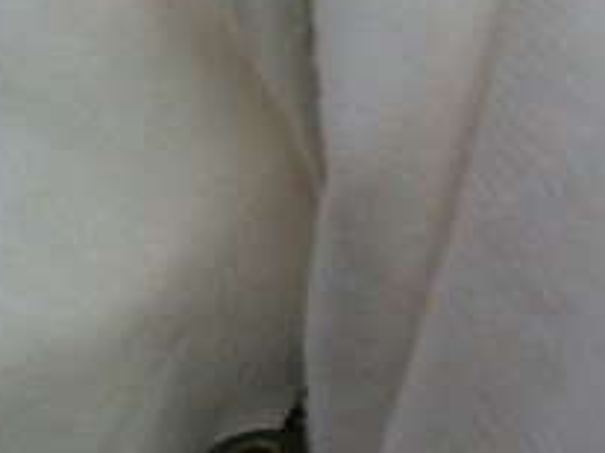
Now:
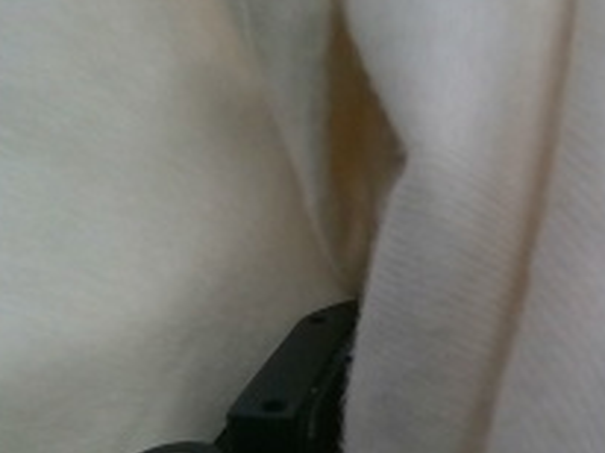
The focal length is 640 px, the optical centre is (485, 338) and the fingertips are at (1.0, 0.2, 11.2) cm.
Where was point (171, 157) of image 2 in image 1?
[161, 119]
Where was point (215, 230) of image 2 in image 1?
[211, 205]
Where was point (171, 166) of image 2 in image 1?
[161, 129]
